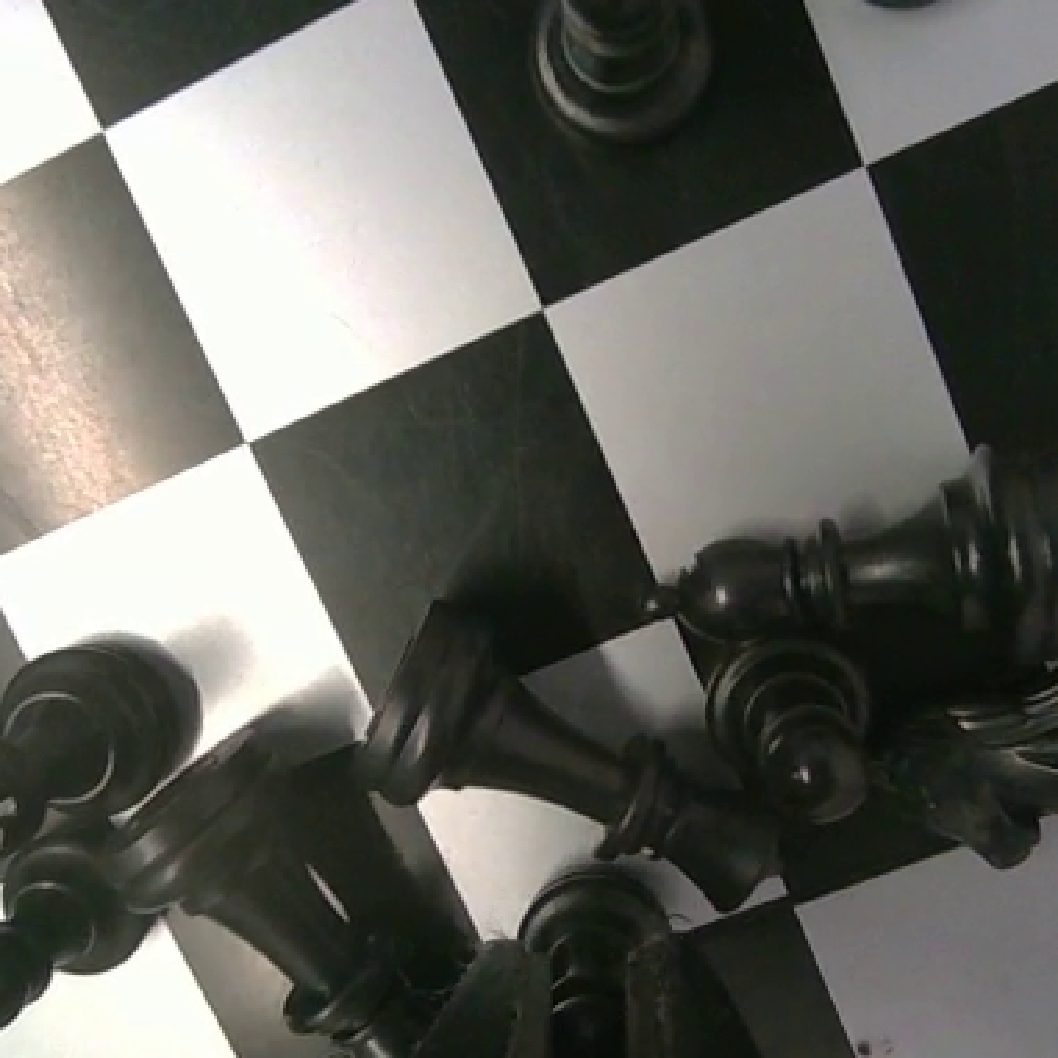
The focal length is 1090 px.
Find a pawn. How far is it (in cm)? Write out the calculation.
Location: (623, 54)
Edges: (534, 43), (709, 43)
Span in pixels = 709 - 534 = 175 px
Actual span ≈ 1.5 cm
Distance from the camera = focal length · actual span / span in pixels = 1090 · 1.5 / 175 = 9.3 cm
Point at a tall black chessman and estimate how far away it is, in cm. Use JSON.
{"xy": [101, 717], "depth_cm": 10.4}
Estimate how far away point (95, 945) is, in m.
0.110
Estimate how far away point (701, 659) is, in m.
0.107
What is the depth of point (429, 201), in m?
0.100
